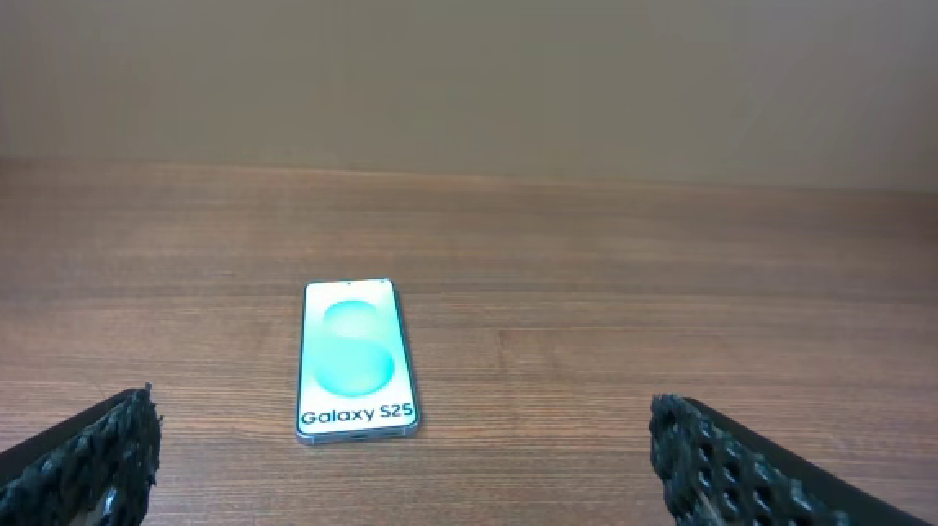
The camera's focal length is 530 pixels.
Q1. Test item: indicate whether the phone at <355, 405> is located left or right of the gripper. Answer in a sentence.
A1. Relative to my fingers, the phone at <355, 405> is on my left.

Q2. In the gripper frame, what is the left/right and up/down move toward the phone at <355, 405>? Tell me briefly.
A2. Shift 3.5 centimetres left and 15.3 centimetres down.

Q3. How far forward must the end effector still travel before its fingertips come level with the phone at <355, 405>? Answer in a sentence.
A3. Along where the gripper points, the separation between its tips and the phone at <355, 405> is 16.1 centimetres.

